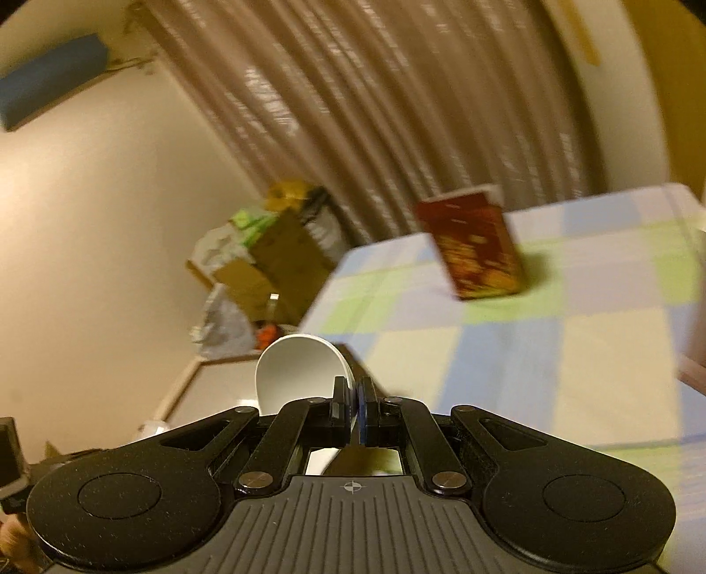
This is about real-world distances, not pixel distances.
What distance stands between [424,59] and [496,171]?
0.578m

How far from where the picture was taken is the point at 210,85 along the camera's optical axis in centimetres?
144.9

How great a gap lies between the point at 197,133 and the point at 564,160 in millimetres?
2010

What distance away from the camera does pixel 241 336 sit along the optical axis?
124.1cm

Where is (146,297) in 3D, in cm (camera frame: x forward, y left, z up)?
(146.8, 106.0, 4.7)

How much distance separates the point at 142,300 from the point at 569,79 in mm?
2162

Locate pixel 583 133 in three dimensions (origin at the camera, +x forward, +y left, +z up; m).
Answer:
(0.935, -0.929, 0.694)

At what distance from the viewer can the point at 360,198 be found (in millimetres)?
1653

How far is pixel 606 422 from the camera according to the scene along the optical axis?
22.6cm

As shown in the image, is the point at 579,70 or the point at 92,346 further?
the point at 92,346

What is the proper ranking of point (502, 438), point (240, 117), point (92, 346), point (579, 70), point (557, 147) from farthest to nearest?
point (240, 117) > point (92, 346) > point (557, 147) > point (579, 70) > point (502, 438)

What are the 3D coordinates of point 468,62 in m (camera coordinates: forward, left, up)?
(0.963, -0.456, 0.953)

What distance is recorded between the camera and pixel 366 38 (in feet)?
3.350

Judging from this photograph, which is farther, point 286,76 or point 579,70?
point 286,76

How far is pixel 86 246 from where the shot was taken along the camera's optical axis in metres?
1.220

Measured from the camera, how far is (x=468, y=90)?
3.483ft

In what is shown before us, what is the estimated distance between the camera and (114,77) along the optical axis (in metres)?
1.204

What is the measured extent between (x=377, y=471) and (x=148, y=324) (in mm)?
1562

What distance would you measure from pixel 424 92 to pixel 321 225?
79.5 centimetres

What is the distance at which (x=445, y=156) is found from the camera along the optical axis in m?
1.313

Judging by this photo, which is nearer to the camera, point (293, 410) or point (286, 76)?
point (293, 410)

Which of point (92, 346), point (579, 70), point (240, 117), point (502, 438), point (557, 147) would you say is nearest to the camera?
point (502, 438)

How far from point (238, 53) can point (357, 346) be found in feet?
5.379
